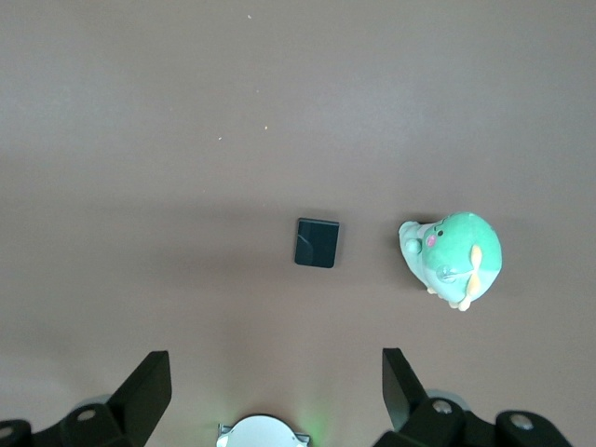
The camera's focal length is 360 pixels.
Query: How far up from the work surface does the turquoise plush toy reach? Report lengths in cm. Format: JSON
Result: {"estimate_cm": 18.2}
